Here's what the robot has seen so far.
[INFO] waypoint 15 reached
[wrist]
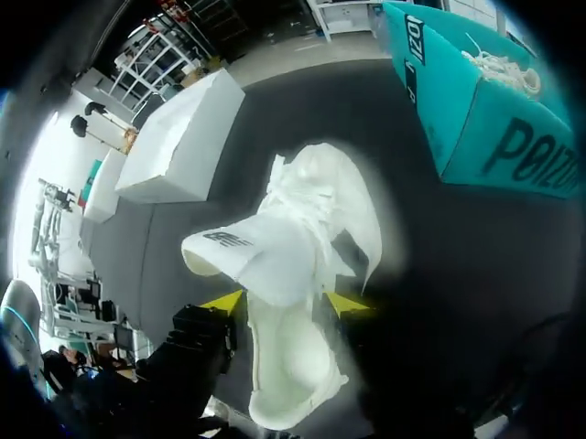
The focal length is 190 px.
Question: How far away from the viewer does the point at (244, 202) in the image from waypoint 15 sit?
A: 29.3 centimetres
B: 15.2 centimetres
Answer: A

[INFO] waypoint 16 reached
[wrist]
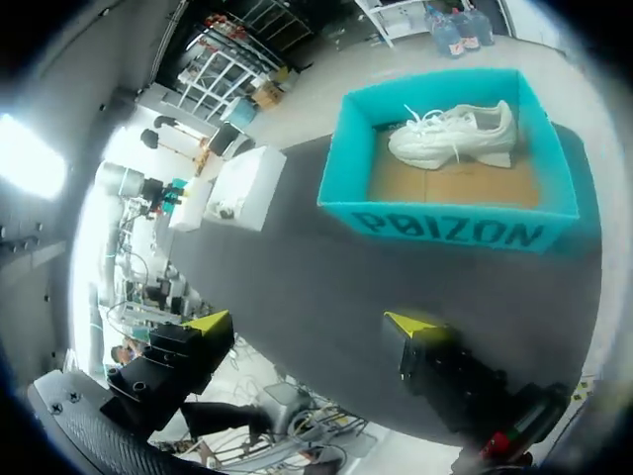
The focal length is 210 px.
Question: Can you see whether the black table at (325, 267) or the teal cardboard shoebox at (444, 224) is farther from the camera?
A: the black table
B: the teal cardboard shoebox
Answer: A

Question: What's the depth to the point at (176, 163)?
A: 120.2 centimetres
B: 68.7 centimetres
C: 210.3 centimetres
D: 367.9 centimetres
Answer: D

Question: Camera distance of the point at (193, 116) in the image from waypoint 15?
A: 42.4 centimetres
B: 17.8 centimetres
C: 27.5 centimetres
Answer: C

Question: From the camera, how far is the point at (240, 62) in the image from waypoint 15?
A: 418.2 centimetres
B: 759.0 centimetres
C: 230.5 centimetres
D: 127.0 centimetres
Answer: C

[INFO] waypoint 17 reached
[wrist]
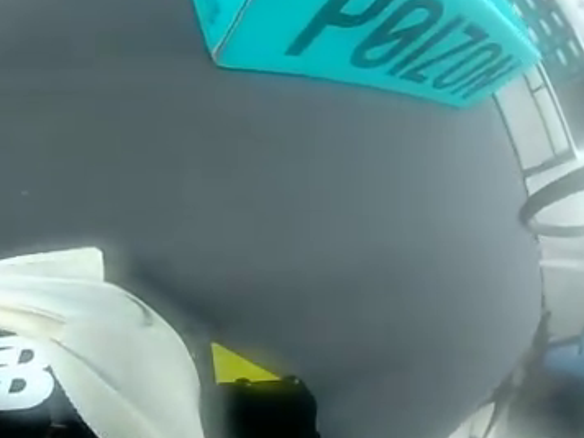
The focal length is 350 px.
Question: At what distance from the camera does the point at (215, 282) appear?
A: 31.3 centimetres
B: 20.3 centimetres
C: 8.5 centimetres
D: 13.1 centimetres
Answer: B

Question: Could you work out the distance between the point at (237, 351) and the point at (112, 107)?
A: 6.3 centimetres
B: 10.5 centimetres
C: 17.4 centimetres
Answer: C

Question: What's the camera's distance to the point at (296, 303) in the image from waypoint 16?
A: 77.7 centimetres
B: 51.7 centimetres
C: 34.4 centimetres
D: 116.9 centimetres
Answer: B

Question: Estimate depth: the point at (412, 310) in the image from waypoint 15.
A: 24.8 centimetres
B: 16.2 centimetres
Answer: B

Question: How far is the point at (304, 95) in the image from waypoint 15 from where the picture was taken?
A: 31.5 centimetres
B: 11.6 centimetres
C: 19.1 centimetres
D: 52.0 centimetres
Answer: A

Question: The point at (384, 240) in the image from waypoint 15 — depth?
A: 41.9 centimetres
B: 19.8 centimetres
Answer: B

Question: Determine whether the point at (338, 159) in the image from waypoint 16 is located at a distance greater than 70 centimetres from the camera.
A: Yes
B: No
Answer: B

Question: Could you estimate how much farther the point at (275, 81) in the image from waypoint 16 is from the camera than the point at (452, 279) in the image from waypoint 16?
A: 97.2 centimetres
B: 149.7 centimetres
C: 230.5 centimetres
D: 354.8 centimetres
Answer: C

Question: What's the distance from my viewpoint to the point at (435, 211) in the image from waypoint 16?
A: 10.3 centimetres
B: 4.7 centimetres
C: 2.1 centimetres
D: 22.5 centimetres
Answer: D

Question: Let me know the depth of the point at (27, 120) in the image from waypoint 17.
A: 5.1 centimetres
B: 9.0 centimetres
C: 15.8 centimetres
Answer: C

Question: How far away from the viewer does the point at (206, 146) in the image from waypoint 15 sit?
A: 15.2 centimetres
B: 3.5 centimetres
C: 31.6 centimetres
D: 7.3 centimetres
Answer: C

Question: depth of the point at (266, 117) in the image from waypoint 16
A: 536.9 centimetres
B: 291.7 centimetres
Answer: B

